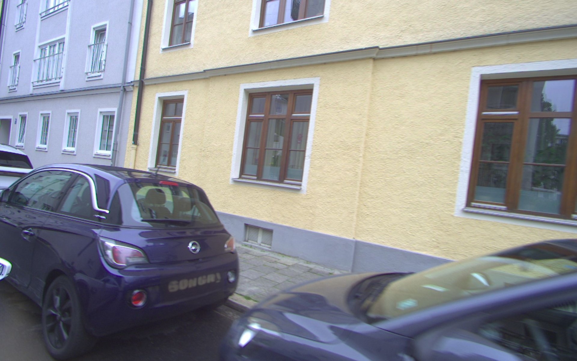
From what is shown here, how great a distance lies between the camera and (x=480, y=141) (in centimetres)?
454

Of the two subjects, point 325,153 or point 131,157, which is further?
point 131,157

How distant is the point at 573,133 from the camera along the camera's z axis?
398cm

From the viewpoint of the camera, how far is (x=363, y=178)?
17.3 ft

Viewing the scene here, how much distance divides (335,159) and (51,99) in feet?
41.7

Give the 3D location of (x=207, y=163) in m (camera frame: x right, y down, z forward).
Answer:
(-2.00, -0.58, 7.24)

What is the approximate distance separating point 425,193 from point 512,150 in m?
1.52

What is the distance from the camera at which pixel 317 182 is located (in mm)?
5691

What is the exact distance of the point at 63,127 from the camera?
1144cm

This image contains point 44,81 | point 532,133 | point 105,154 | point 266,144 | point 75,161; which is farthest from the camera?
point 44,81

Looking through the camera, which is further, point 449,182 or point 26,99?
point 26,99

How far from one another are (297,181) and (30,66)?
14873 millimetres

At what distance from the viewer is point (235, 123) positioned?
6817 millimetres

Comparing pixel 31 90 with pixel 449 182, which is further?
pixel 31 90

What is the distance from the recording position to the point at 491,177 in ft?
15.4

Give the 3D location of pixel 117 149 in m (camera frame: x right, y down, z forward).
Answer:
(-5.43, -1.19, 9.37)

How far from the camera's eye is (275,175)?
6467mm

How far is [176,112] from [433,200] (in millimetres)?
6937

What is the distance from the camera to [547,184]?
4.20 metres

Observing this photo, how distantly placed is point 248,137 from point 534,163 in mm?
5287

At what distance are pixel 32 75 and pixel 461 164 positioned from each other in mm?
16838

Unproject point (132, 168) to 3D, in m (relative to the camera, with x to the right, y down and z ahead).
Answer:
(-4.66, -0.58, 8.77)

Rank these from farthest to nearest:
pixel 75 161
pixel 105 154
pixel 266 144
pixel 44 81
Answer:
pixel 44 81 > pixel 75 161 > pixel 105 154 > pixel 266 144
